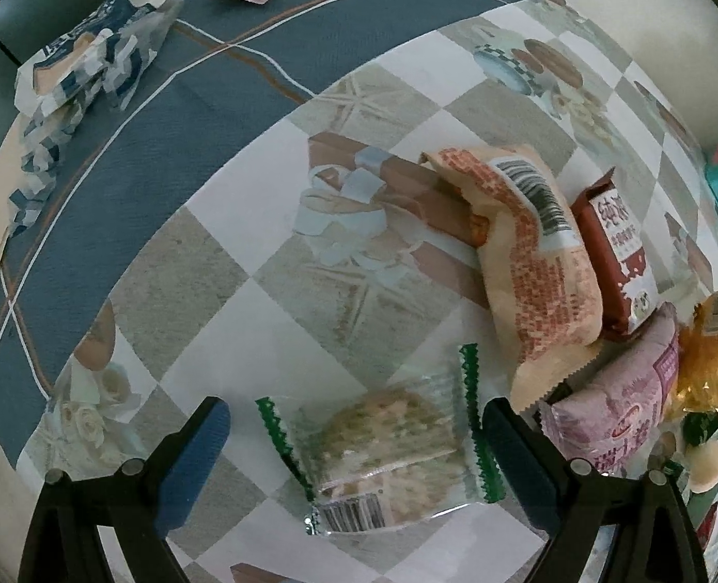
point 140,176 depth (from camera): 123 millimeters.
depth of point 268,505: 105 millimeters.
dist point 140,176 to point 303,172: 85 millimeters.
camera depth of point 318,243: 123 millimeters.
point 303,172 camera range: 128 millimeters.
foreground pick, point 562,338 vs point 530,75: Point 562,338.
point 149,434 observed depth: 106 millimeters.
